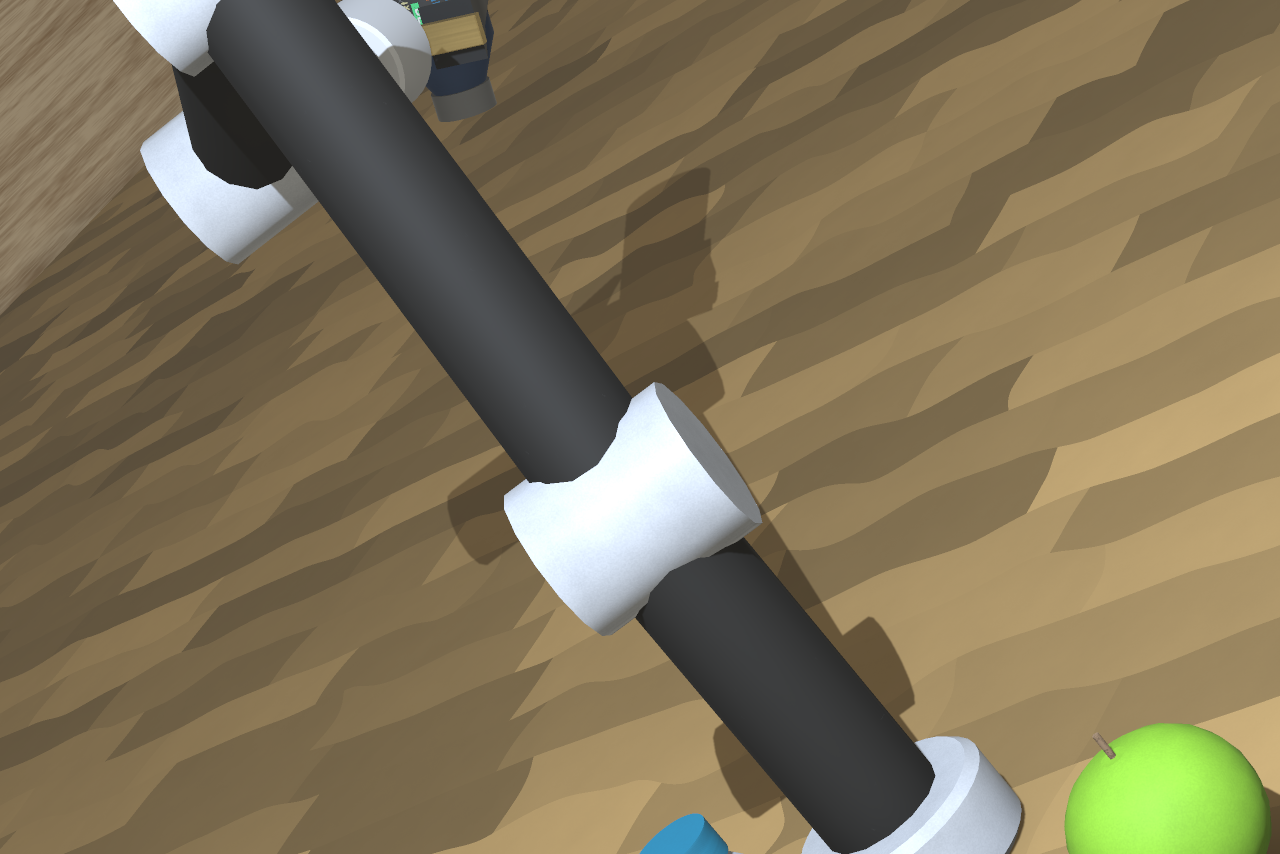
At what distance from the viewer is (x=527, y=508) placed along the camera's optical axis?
4.045ft

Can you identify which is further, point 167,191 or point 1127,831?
point 167,191

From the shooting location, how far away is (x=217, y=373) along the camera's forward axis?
3048mm

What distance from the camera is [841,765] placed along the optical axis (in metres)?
1.258

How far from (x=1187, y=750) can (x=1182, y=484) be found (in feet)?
1.100

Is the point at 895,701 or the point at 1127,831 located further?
the point at 895,701

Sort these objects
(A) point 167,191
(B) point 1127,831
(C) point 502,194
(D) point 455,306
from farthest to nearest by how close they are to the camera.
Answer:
(C) point 502,194 > (A) point 167,191 > (D) point 455,306 > (B) point 1127,831

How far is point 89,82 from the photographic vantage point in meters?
4.531

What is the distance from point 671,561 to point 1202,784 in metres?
0.220

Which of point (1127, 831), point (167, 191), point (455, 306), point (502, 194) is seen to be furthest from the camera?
point (502, 194)

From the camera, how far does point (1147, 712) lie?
4.234ft

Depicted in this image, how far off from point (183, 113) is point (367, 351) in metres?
1.281

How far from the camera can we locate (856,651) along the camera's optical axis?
1.531 meters

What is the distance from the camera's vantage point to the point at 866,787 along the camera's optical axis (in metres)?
1.262

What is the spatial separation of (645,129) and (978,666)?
4.291 ft

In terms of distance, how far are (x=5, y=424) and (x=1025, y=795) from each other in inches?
96.15

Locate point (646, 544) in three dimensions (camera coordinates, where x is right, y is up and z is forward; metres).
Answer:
(0.002, -0.042, 1.220)

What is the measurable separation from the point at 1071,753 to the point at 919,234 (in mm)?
711

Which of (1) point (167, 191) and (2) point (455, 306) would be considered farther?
(1) point (167, 191)

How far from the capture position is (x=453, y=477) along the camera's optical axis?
222.9 cm

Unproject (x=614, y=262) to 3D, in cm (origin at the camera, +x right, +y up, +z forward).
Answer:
(-1.8, 11.7, 240.5)

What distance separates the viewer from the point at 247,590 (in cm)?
235.0

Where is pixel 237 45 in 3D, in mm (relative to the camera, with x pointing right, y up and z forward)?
(-147, 139, 1234)
